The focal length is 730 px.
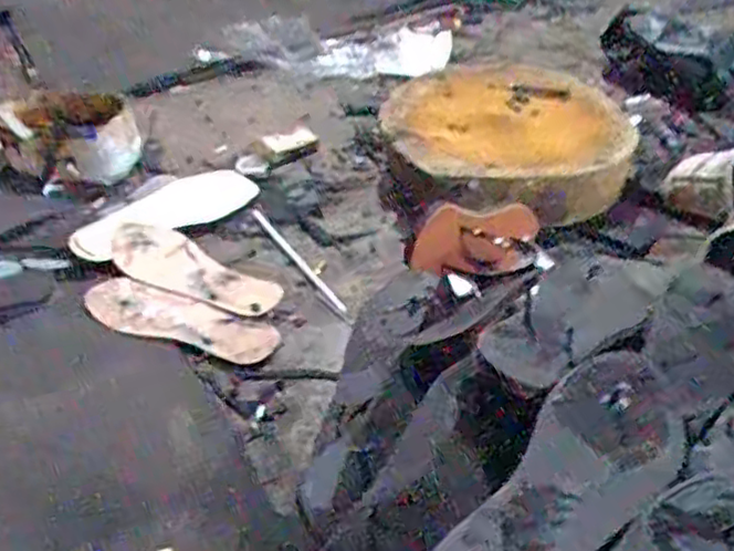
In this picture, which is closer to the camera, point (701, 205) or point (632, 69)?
point (701, 205)

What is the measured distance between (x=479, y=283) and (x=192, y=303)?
13.75 inches

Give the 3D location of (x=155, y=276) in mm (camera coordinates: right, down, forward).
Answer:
(-256, 1, 882)

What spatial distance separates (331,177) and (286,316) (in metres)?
0.333

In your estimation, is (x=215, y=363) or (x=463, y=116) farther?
(x=463, y=116)

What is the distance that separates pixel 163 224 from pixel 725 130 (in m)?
0.866

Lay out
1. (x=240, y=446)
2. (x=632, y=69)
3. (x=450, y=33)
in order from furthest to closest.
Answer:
1. (x=450, y=33)
2. (x=632, y=69)
3. (x=240, y=446)

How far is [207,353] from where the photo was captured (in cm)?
80.2

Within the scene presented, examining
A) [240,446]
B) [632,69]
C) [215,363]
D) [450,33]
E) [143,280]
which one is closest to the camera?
[240,446]

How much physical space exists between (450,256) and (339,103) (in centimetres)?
63.5

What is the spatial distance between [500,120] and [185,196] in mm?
466

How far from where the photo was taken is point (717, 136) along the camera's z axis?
113.1cm

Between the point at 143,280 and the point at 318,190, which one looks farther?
the point at 318,190

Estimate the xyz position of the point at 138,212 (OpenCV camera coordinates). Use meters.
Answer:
(-0.337, -0.092, 1.074)

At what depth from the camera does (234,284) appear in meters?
0.893

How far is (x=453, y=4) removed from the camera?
4.881ft

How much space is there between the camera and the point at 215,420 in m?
0.746

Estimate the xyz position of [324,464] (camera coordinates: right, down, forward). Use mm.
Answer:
(-39, 171, 659)

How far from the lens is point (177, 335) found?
81.9 centimetres

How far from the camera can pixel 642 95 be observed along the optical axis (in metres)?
1.185

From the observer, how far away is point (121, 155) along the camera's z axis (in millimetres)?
1056

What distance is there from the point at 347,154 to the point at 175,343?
0.445 metres

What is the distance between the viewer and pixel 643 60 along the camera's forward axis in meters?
1.204
